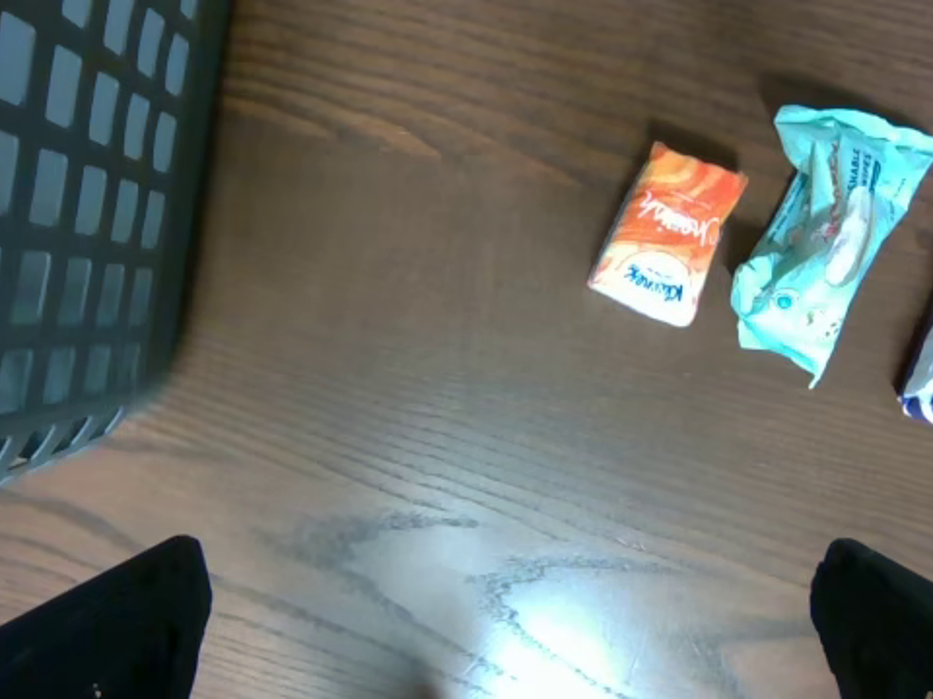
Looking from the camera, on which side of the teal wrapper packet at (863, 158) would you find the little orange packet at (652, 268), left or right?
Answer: Left
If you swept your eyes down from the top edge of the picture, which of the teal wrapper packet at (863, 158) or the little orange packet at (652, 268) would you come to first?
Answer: The teal wrapper packet
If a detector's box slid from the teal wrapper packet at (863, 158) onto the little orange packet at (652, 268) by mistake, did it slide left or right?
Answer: Left
